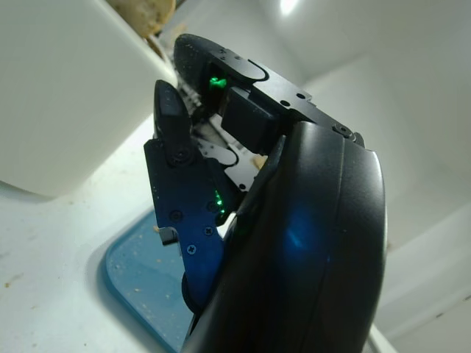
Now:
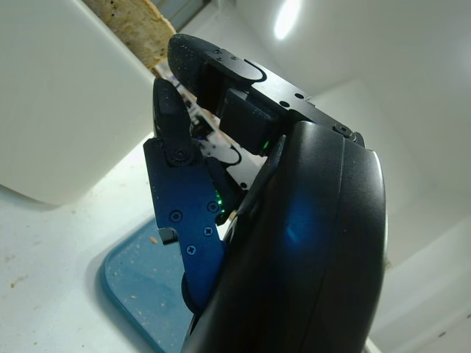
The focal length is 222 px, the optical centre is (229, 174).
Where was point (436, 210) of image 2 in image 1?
[440, 194]
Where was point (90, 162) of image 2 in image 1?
[85, 150]
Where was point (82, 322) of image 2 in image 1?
[83, 319]
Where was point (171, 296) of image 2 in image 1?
[176, 287]
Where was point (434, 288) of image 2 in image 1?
[434, 270]
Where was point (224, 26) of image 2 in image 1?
out of view
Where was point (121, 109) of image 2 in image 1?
[115, 91]
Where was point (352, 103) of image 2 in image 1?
[360, 83]
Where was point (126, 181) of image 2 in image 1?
[127, 168]
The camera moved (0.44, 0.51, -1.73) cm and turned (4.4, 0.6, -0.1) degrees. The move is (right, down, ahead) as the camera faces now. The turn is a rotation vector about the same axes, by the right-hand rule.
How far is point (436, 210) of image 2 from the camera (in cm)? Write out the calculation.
Same point in image 1: (440, 194)
Lens distortion: small
Without the rotation = (440, 194) rotated by (-4.4, -0.6, 0.1) degrees = (438, 211)
Disparity in x = 438 - 436 = 2 px, too small to triangulate
Depth by eye: about 301.4 cm
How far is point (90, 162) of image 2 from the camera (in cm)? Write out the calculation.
Same point in image 1: (85, 150)
Lens distortion: small
Without the rotation = (85, 150) rotated by (-4.4, -0.6, 0.1) degrees = (82, 167)
Disparity in x = 82 - 90 = -8 px, too small to triangulate
Depth by eye: about 20.5 cm
